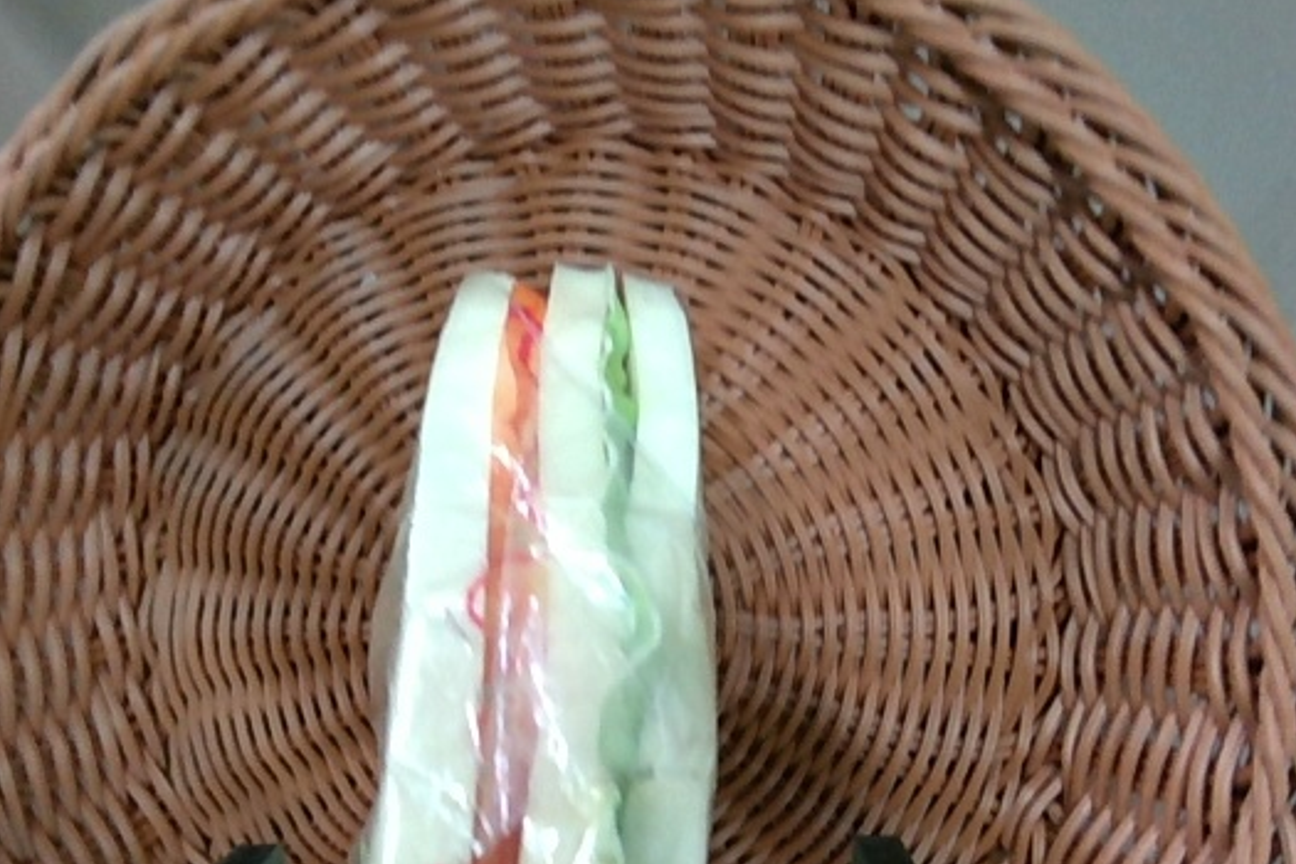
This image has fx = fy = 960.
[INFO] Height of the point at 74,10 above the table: 0.0 cm
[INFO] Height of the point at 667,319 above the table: 4.2 cm
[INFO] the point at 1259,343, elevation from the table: 6.0 cm
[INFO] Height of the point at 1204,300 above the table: 6.1 cm
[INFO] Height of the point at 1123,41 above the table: 0.0 cm
